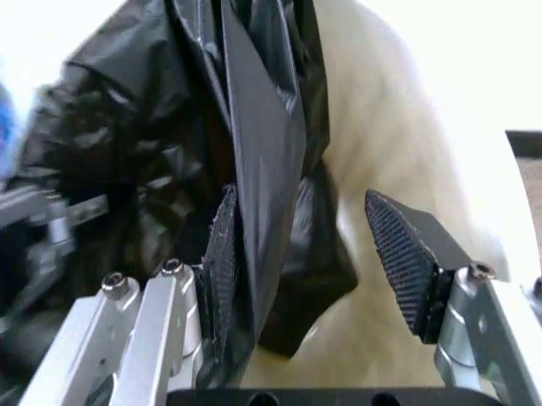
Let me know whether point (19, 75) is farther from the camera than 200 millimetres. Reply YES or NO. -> YES
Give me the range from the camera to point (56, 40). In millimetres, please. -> 485 millimetres
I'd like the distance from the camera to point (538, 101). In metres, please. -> 0.45 metres
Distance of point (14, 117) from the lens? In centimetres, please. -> 49 centimetres
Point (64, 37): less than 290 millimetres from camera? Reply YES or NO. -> NO
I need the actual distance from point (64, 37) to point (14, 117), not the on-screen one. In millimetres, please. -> 146 millimetres
